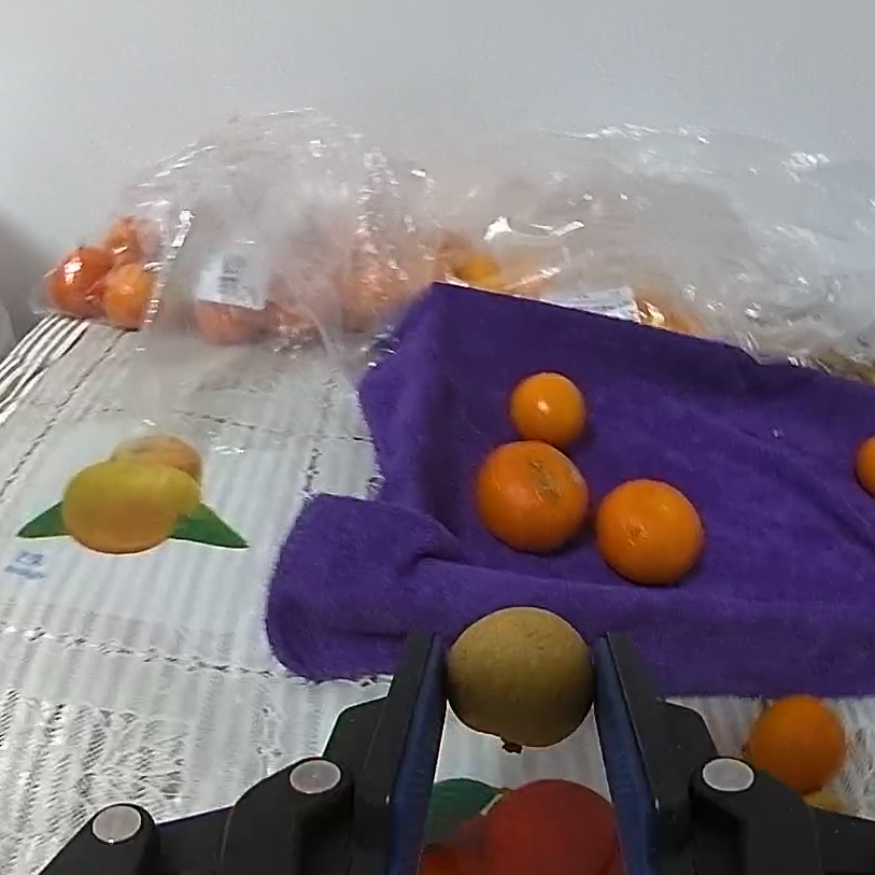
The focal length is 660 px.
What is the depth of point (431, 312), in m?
0.310
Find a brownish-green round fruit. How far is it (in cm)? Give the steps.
Location: (519, 675)
Endpoints: (519, 607), (519, 747)
Apparent span = 747 − 607 = 140 px
Real span ≈ 2.5 cm
Distance from the camera = focal length × real span / apparent span = 660 × 2.5 / 140 = 11.8 cm
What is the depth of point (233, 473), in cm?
24.3
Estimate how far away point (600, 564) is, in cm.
24.5
